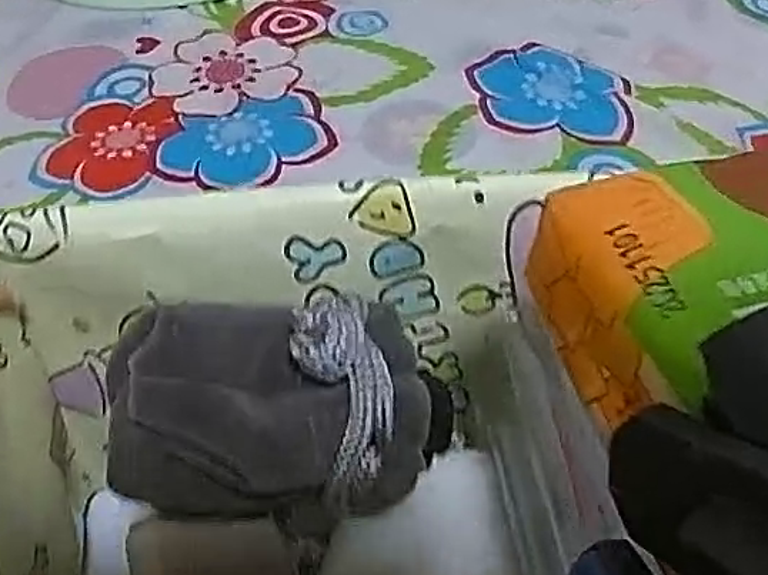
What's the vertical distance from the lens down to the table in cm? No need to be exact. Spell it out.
Twenty centimetres

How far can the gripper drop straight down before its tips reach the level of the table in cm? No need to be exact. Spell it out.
Eight centimetres

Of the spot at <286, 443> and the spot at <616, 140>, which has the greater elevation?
The spot at <286, 443>

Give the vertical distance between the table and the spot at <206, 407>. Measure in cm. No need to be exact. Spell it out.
Nine centimetres

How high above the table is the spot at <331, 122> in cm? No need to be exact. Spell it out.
Zero centimetres

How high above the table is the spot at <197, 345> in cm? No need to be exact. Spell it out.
Ten centimetres

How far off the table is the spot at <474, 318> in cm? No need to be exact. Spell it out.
Seven centimetres

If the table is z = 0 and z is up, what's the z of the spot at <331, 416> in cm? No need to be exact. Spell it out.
Nine centimetres

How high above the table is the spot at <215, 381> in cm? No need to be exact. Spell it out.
Nine centimetres

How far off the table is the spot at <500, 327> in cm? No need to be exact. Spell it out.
Seven centimetres

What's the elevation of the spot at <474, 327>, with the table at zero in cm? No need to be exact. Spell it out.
Seven centimetres

